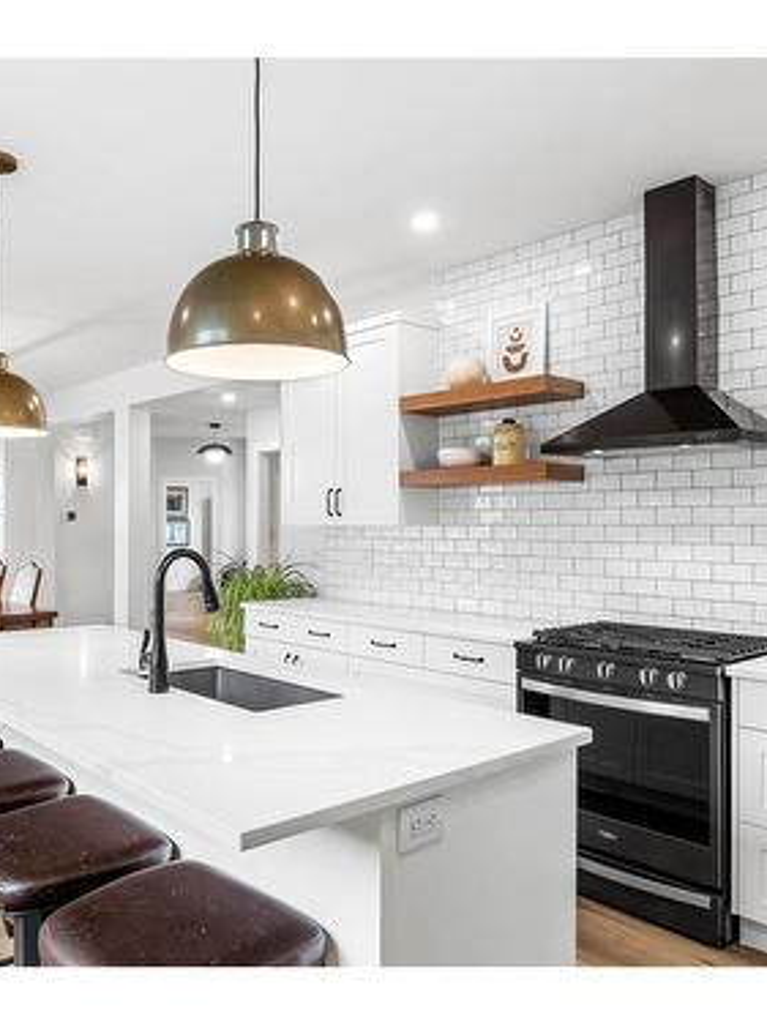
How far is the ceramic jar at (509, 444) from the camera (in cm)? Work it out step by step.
Endpoints: (509, 416), (509, 466)
Actual size ≈ 22.2 cm
Apparent size = 466 − 416 = 50 px
Focal length ≈ 860 px
Depth = focal length × actual size / apparent size = 860 × 22.2 / 50 = 381.8 cm
